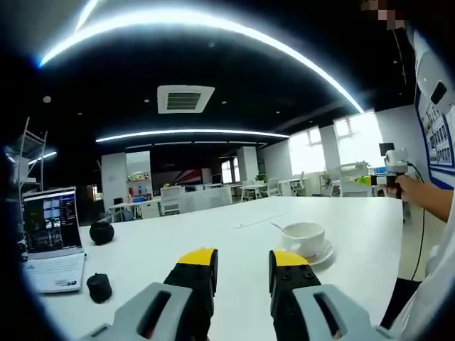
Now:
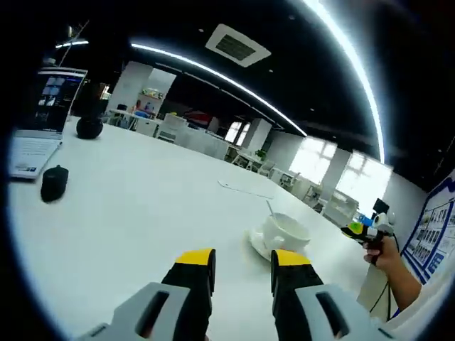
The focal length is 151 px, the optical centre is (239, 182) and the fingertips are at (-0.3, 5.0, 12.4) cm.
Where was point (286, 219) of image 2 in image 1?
[296, 227]
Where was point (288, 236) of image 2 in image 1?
[302, 240]
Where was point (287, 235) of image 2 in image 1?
[301, 239]
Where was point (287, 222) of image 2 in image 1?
[298, 228]
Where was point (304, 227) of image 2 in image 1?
[315, 223]
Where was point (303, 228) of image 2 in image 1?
[314, 224]
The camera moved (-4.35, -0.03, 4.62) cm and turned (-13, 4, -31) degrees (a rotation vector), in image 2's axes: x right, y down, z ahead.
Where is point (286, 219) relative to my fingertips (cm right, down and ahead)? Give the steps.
Same point in image 1: (296, 227)
Lens distortion: small
Without the rotation = (296, 227) rotated by (13, -4, 31) degrees = (262, 211)
Shift in x = 262 - 286 = -24 px
Pixels from centre = 262 - 239 = 23 px
Depth = (focal length * move right - pixels from centre * move ahead) / shift = (151 * (-4.35) - 23 * 4.62) / (-24) = (-656.85 - 106.26) / (-24) = -763.11 / (-24) = 31.8 cm
Right of the camera ≈ 10.4 cm
Down from the camera ≈ 8.4 cm
From the fingertips = (right, down, depth) - fingertips = (10.4, 8.4, 31.8) - (-0.3, 5.0, 12.4) = (10.7, 3.4, 19.4) cm
Between the fingers? no
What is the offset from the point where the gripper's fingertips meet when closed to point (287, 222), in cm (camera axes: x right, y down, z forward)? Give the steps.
Same point in image 1: (298, 228)
Lens distortion: small
Without the rotation = (298, 228) rotated by (13, -4, 31) degrees = (263, 212)
Shift in x = 263 - 287 = -24 px
Pixels from centre = 263 - 239 = 24 px
Depth = (focal length * move right - pixels from centre * move ahead) / shift = (151 * (-4.35) - 24 * 4.62) / (-24) = (-656.85 - 110.88) / (-24) = -767.73 / (-24) = 32.0 cm
Right of the camera ≈ 10.9 cm
Down from the camera ≈ 9.1 cm
From the fingertips = (right, down, depth) - fingertips = (10.9, 9.1, 32.0) - (-0.3, 5.0, 12.4) = (11.2, 4.1, 19.6) cm
Between the fingers? no
